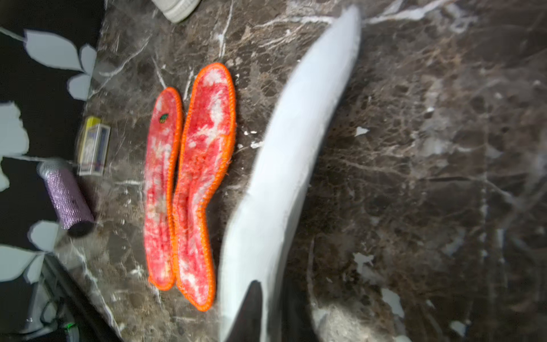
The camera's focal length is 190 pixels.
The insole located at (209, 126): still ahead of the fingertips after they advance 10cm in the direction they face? yes
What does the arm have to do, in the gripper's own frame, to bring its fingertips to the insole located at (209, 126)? left: 6.7cm / up: 4.0cm / forward: 14.3cm
